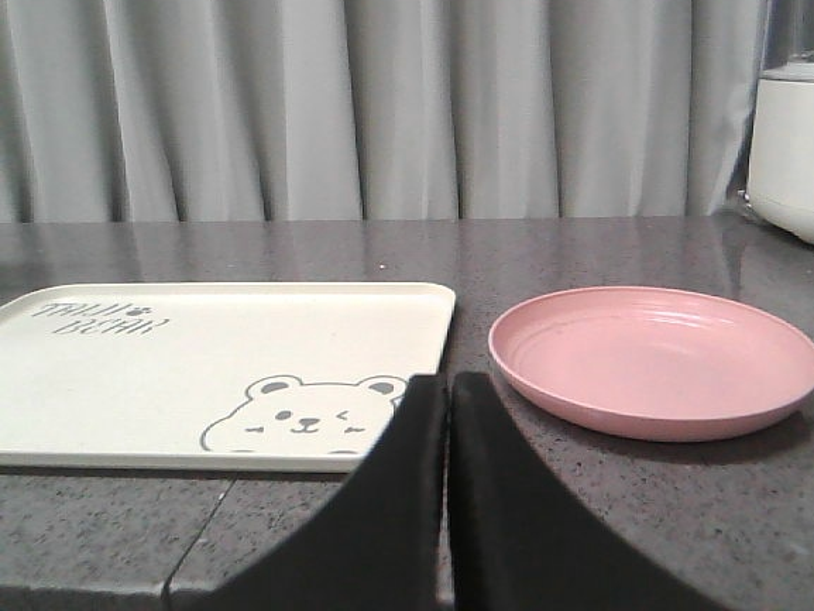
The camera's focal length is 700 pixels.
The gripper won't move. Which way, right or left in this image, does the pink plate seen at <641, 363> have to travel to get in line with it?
left
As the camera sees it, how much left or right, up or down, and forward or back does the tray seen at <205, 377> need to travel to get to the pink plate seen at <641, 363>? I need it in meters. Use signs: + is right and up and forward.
0.28, 0.01, -0.01
